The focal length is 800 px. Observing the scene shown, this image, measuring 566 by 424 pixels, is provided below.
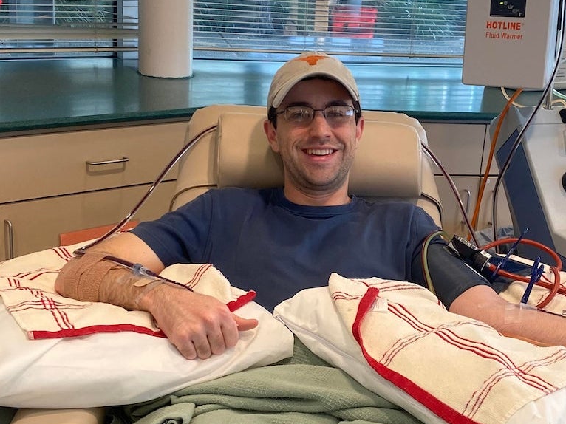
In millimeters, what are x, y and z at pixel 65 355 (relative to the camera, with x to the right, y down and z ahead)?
(-329, 218, 1221)

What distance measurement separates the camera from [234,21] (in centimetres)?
341

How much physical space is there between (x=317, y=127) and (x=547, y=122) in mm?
716

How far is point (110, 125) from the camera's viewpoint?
2395 millimetres

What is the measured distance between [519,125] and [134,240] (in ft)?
3.54

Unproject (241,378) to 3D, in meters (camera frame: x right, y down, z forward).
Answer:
(-0.07, 0.27, 1.31)

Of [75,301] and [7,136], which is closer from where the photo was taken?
[75,301]

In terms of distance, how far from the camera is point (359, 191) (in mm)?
1941

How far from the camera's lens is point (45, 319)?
1.29 meters

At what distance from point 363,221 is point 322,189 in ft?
0.38

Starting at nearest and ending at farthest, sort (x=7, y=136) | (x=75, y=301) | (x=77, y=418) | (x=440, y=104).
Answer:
(x=77, y=418) < (x=75, y=301) < (x=7, y=136) < (x=440, y=104)

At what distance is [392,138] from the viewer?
75.6 inches

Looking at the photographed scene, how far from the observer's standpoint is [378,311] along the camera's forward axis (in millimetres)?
1348

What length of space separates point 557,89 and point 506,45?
0.91m

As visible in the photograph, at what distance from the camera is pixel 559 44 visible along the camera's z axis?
2.00 meters

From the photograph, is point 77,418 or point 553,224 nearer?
point 77,418

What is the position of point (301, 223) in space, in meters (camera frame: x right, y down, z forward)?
(0.04, 0.03, 1.78)

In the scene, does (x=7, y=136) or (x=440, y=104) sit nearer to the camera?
(x=7, y=136)

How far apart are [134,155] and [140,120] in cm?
11

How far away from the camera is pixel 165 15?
286 cm

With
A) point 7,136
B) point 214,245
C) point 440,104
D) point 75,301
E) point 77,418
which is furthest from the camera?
point 440,104

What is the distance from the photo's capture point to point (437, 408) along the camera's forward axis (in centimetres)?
118

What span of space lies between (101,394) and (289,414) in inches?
11.7
